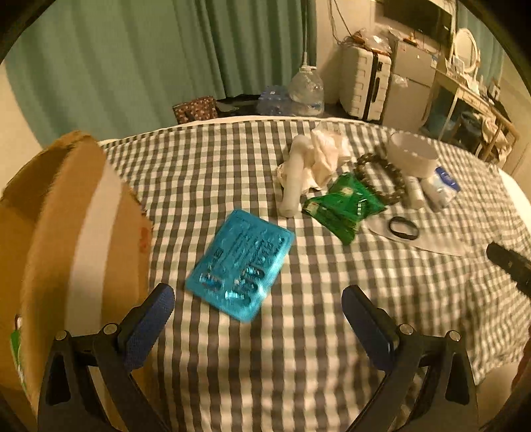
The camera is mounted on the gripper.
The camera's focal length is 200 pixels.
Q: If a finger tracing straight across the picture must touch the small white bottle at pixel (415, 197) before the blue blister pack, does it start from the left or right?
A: Right.
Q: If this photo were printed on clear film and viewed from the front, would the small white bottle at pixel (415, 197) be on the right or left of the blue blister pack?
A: Right.
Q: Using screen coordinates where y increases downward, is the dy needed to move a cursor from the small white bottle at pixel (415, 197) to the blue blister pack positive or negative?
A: Positive.
